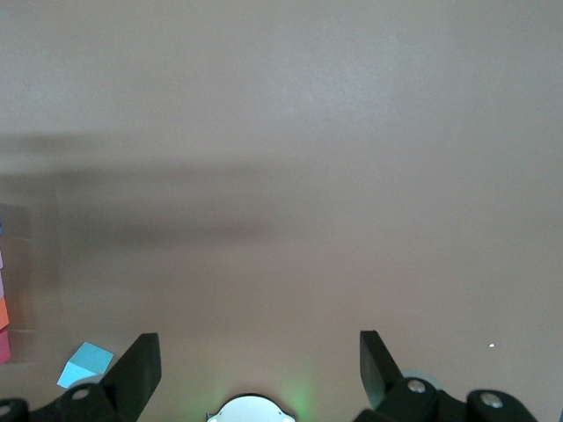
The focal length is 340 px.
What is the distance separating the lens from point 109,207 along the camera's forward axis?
0.609 meters

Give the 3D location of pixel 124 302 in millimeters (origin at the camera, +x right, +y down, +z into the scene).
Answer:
(-313, 178, 664)

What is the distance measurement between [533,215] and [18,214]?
93.4 cm

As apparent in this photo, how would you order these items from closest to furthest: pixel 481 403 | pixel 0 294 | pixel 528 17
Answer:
pixel 481 403, pixel 528 17, pixel 0 294

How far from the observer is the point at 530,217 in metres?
0.612

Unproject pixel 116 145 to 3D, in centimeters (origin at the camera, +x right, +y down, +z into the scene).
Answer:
(-28.5, -11.4, 57.7)

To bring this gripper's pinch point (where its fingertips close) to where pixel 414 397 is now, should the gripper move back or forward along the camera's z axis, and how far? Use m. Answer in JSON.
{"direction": "back", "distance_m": 0.065}

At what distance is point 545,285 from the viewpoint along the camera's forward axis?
650 mm

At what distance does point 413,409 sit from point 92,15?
0.649m

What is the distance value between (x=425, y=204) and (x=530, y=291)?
28.6 centimetres

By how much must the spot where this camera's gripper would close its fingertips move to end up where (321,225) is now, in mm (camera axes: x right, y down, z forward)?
(79, -36, 454)

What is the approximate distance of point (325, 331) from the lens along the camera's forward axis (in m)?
0.680

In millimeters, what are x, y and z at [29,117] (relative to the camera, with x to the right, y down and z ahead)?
(-425, -159, 563)

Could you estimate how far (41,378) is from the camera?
716 mm

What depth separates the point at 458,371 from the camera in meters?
0.705

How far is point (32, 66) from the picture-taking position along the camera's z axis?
541mm

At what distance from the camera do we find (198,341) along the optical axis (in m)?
0.688

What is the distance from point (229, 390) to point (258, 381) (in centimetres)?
6.6

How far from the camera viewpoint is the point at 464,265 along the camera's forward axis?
0.639 metres

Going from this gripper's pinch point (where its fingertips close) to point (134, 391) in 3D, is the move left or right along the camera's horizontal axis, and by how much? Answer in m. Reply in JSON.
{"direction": "left", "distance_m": 0.044}

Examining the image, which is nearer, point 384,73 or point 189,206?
point 384,73

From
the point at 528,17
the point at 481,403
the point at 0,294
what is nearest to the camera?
the point at 481,403

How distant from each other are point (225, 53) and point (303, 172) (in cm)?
22.9

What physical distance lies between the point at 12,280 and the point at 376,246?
697 millimetres

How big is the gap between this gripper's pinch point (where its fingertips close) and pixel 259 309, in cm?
52.0

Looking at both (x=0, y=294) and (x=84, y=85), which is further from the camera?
(x=0, y=294)

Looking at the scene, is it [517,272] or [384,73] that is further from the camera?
[517,272]
